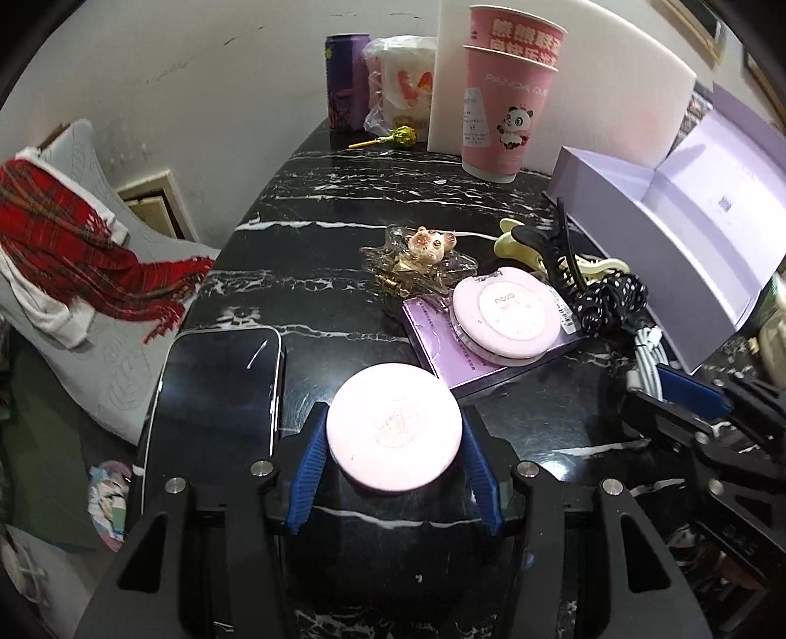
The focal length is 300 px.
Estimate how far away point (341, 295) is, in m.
0.167
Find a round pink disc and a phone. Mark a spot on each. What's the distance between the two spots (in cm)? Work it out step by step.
Round pink disc: pixel (394, 420), depth: about 10.3 cm
Phone: pixel (216, 400), depth: about 12.0 cm
Gap in the image plane: about 8.1 cm
Depth gap = 12.0 - 10.3 = 1.7 cm
Distance = sqrt(gap in the image plane^2 + depth gap^2) = sqrt(8.1^2 + 1.7^2) = 8.3 cm
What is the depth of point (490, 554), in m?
0.094
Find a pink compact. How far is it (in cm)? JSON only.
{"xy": [506, 311], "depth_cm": 13.0}
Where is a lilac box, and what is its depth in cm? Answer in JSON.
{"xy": [437, 347], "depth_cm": 13.1}
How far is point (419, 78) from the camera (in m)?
0.246
